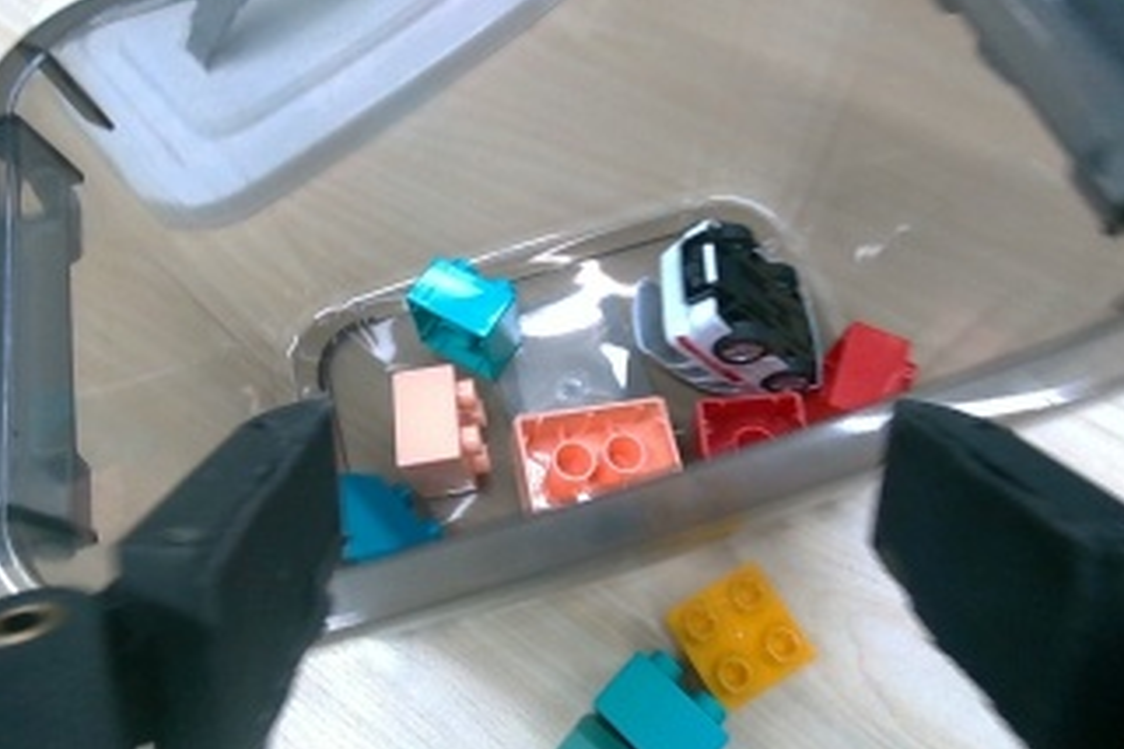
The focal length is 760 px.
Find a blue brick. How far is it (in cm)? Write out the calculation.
Location: (663, 719)
Endpoints: (637, 747), (689, 695)
Size in pixels = √((689 − 637)² + (747 − 695)²) = 74 px
Real size ≈ 1.9 cm
Depth = focal length × real size / size in pixels = 760 × 1.9 / 74 = 19.5 cm
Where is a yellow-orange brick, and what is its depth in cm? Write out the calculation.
Location: (737, 628)
Endpoints: (708, 589), (772, 685)
Size in pixels = √((772 − 708)² + (685 − 589)²) = 115 px
Real size ≈ 3.1 cm
Depth = focal length × real size / size in pixels = 760 × 3.1 / 115 = 20.5 cm
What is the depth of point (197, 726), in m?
0.064
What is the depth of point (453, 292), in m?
0.253
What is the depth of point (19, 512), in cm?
13.2
